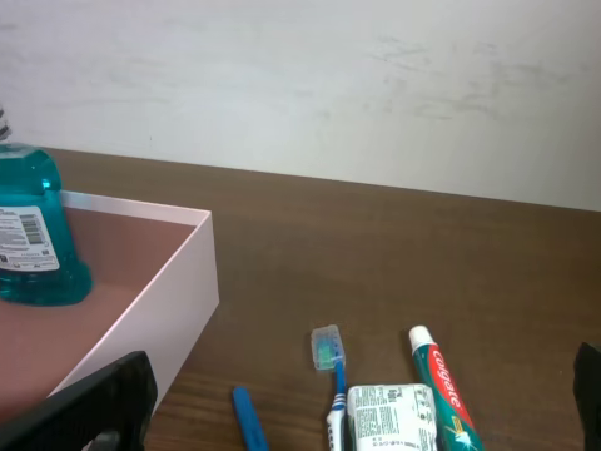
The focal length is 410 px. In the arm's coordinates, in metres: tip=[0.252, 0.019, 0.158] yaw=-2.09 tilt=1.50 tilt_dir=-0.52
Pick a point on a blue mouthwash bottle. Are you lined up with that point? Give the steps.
Blue mouthwash bottle: pixel (5, 176)
Spot straight below the gripper: below the image
Gap right in the image ≈ -0.233 m
Gap up in the image ≈ 0.188 m
Image right, in the arm's axes = (cos(yaw), sin(yaw)) = (cos(-2.09), sin(-2.09)) = (-0.496, -0.868)
Image up, in the arm's axes = (-sin(yaw), cos(yaw)) = (0.868, -0.496)
Move = gap right × image right + gap up × image up = -0.233 × (-0.496, -0.868) + 0.188 × (0.868, -0.496) = (0.279, 0.109) m
Goal = tip + move = (0.252, 0.019) + (0.279, 0.109) = (0.531, 0.128) m
Distance to move = √(0.279² + 0.109²) = 0.300 m
Lined up (within 0.02 m)? 0.300 ≥ 0.02, so no
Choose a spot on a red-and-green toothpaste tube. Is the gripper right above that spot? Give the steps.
Red-and-green toothpaste tube: pixel (456, 427)
Spot straight below the gripper: below the image
Gap right in the image ≈ 0.082 m
Gap up in the image ≈ 0.096 m
Image right, in the arm's axes = (cos(yaw), sin(yaw)) = (cos(-2.09), sin(-2.09)) = (-0.496, -0.868)
Image up, in the arm's axes = (-sin(yaw), cos(yaw)) = (0.868, -0.496)
Move = gap right × image right + gap up × image up = 0.082 × (-0.496, -0.868) + 0.096 × (0.868, -0.496) = (0.043, -0.119) m
Goal = tip + move = (0.252, 0.019) + (0.043, -0.119) = (0.295, -0.100) m
Distance to move = √(0.043² + (-0.119)²) = 0.127 m
Lined up (within 0.02 m)? 0.127 ≥ 0.02, so no
